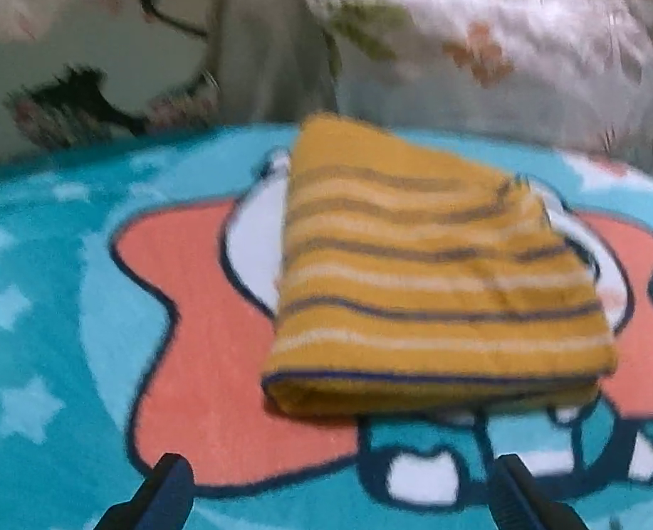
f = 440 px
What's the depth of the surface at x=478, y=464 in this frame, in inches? 8.2 inches
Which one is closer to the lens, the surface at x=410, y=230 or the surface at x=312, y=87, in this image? The surface at x=410, y=230
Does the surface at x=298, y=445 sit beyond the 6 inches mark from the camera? Yes
